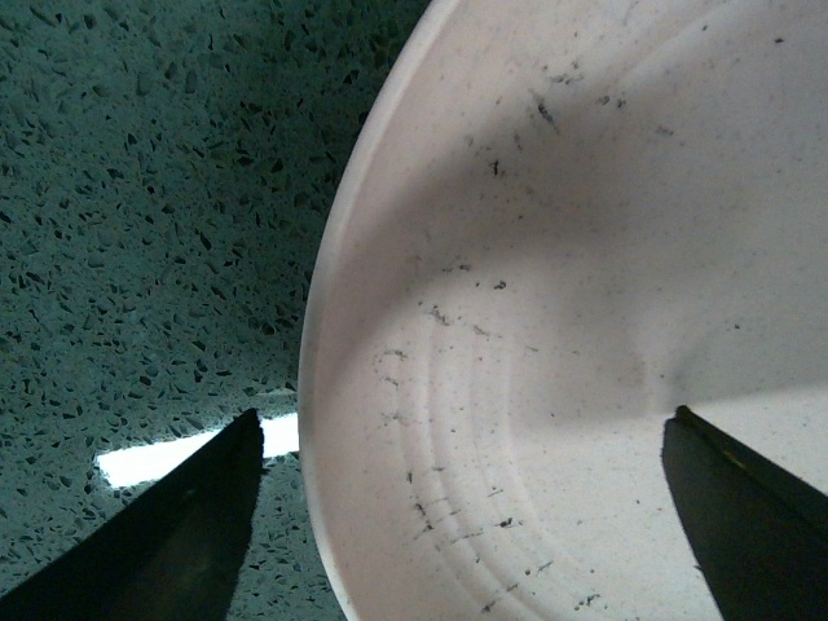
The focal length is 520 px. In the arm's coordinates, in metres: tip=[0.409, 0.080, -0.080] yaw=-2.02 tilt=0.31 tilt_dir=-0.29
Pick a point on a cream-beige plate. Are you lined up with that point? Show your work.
Cream-beige plate: pixel (576, 242)
Where the gripper would land: (457, 409)
Gap right in the image ≈ 0.022 m
Gap up in the image ≈ 0.036 m
Image right, in the arm's axes = (cos(yaw), sin(yaw)) = (cos(-2.02), sin(-2.02)) = (-0.434, -0.901)
Image up, in the arm's axes = (-sin(yaw), cos(yaw)) = (0.901, -0.434)
Move = gap right × image right + gap up × image up = 0.022 × (-0.434, -0.901) + 0.036 × (0.901, -0.434) = (0.023, -0.035) m
Goal = tip + move = (0.409, 0.080) + (0.023, -0.035) = (0.432, 0.045) m
Length of the move = √(0.023² + (-0.035)²) = 0.042 m
Lined up (within 0.02 m)? 0.042 ≥ 0.02, so no
